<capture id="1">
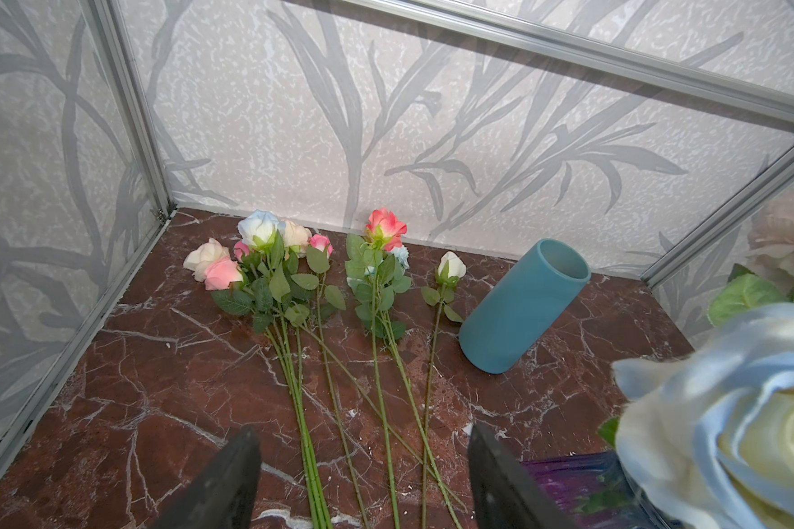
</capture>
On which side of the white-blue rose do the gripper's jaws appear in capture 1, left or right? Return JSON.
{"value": "left"}
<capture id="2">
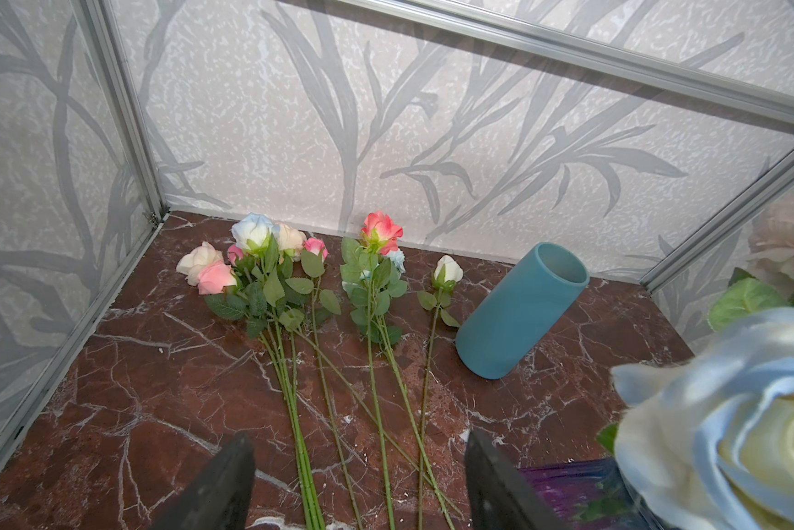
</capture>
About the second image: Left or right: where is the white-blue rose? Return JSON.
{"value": "right"}
